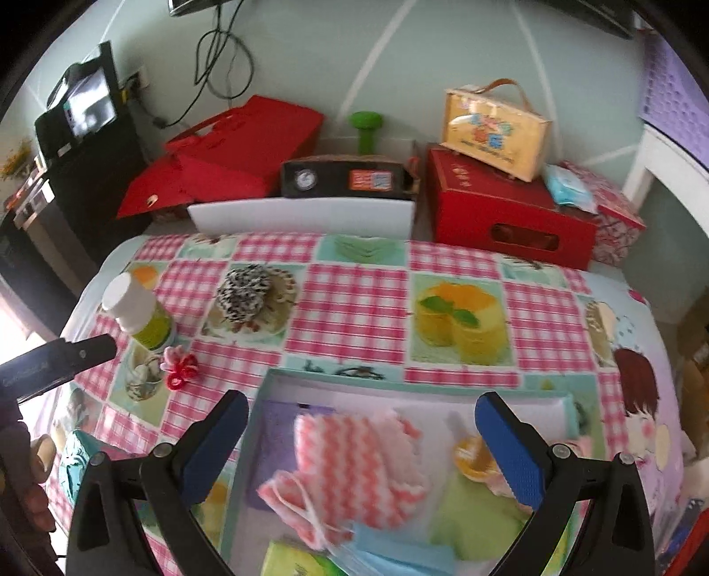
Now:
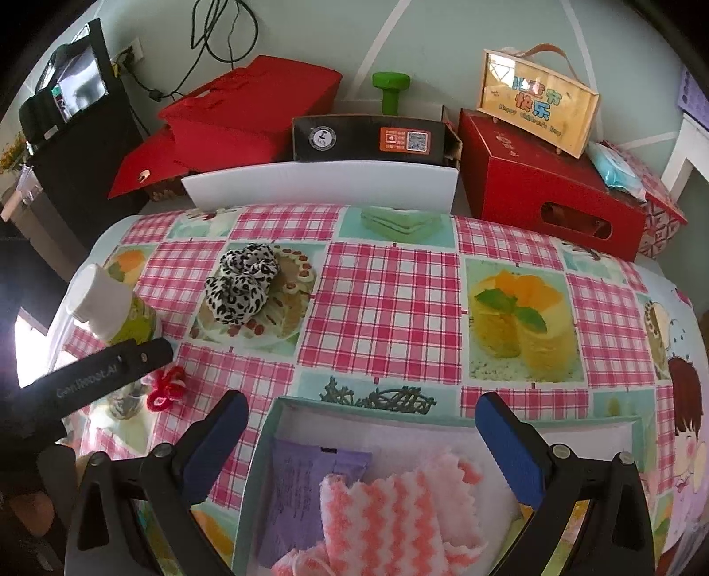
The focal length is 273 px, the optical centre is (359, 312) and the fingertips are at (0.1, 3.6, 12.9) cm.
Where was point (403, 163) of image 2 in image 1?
[369, 199]
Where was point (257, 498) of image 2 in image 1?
[251, 444]
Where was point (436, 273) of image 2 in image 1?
[389, 285]
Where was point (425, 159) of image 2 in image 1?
[387, 194]
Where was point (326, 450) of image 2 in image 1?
[303, 406]
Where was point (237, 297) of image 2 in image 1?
[241, 303]
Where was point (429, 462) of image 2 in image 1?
[379, 419]
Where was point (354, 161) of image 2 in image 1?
[330, 198]
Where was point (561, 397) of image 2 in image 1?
[490, 377]
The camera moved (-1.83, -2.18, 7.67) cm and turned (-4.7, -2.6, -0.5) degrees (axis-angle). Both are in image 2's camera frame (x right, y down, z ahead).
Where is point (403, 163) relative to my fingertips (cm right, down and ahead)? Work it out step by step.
Match in image 1: (369, 199)
Lens distortion: too large to triangulate
Depth ≈ 27.4 cm
Right of the camera ≈ 5.0 cm
Down from the camera ≈ -16.9 cm
Offset = (right, down, depth) - fingertips = (5.0, -16.9, 27.4) - (0.1, 3.6, 12.9) = (4.9, -20.5, 14.5) cm
Between the fingers? no
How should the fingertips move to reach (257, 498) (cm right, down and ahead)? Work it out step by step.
Match in image 1: (251, 444)
Lens distortion: too large to triangulate
Depth ≈ 13.0 cm
Right of the camera ≈ -6.3 cm
Down from the camera ≈ 11.4 cm
Offset = (right, down, depth) - fingertips = (-6.3, 11.4, 13.0) - (0.1, 3.6, 12.9) = (-6.4, 7.8, 0.1) cm
Between the fingers? no
